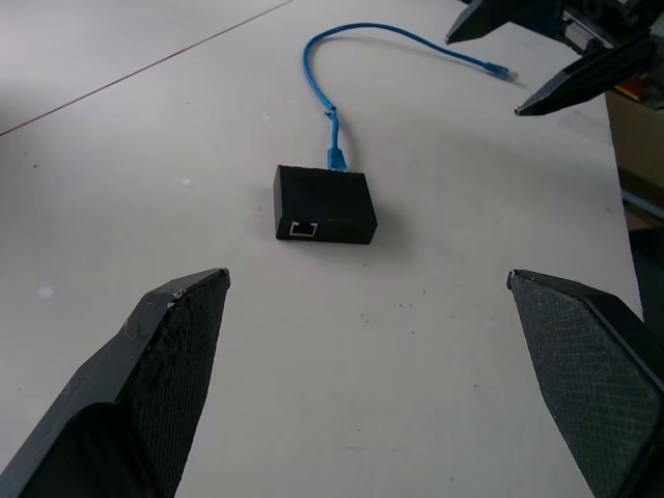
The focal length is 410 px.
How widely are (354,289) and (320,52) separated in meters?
0.294

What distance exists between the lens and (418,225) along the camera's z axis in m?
0.270

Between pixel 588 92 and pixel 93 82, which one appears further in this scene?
pixel 93 82

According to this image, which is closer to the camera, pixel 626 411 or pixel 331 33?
pixel 626 411

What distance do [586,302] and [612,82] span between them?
21.3 centimetres

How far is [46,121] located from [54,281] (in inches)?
5.40

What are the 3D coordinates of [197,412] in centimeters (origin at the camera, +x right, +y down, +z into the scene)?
(-2.7, 3.2, 8.0)

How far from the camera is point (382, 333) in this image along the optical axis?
20.9 centimetres

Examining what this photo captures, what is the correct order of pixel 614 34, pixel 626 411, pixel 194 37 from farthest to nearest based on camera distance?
pixel 194 37 > pixel 614 34 > pixel 626 411

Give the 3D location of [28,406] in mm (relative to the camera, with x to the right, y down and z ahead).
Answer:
(-116, 59, 153)

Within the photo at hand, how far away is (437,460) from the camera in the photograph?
175mm

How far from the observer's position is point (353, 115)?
344 mm

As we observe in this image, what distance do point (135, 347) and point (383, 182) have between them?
0.246 meters

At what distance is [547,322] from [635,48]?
211mm

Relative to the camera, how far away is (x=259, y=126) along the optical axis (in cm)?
30.7

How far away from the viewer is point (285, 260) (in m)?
0.226

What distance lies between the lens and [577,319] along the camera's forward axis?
0.242 ft

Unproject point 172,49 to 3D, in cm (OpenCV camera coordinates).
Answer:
(-14.2, -18.0, 36.0)

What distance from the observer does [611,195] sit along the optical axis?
37.3cm

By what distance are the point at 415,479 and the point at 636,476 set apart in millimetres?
120

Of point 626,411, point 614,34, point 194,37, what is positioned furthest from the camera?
point 194,37

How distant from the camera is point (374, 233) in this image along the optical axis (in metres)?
0.247

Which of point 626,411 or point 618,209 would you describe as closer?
point 626,411
